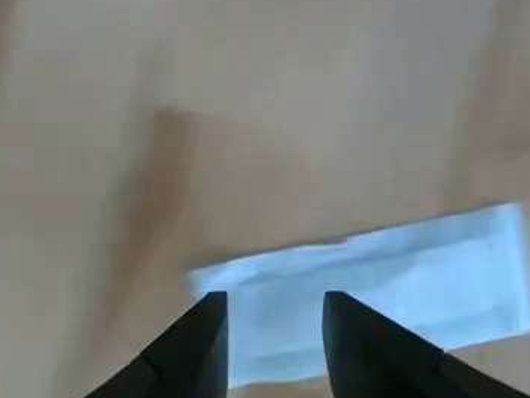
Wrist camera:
1. Checking: how far is pixel x=147, y=35 from my camera right now? (Unit: millimeters) A rough figure will do. Number only.
136
2. What's the camera depth reading for the strip wrapper at x=378, y=289? (Unit: millimeters) A rough figure will do. Number only.
137
3. Depth estimate for pixel x=494, y=313, please. (Unit: millimeters) A rough figure will do. Number only.
138
